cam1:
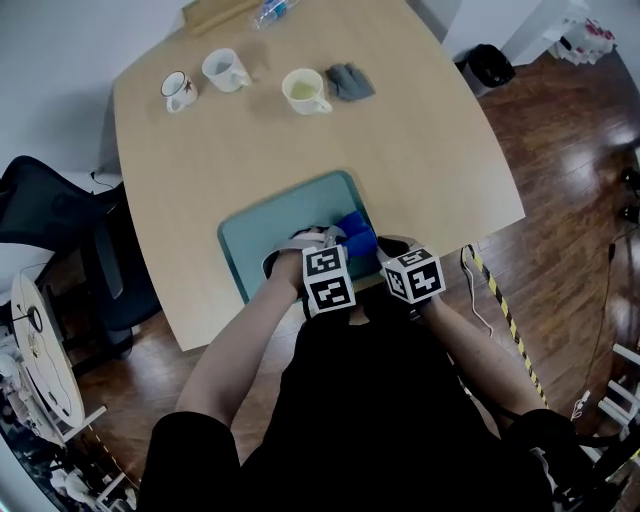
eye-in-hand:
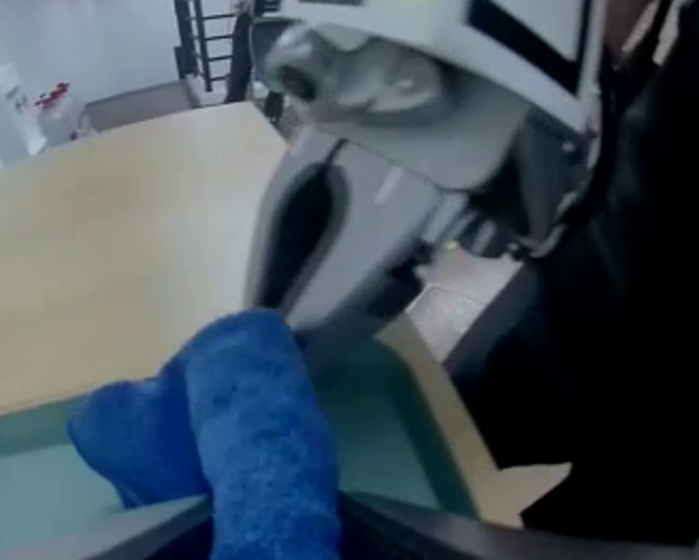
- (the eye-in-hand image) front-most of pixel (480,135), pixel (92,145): Pixel (480,135)
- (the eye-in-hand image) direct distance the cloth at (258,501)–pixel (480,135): 11.4 cm
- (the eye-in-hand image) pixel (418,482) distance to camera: 12.4 cm
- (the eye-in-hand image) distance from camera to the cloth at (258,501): 7.0 cm
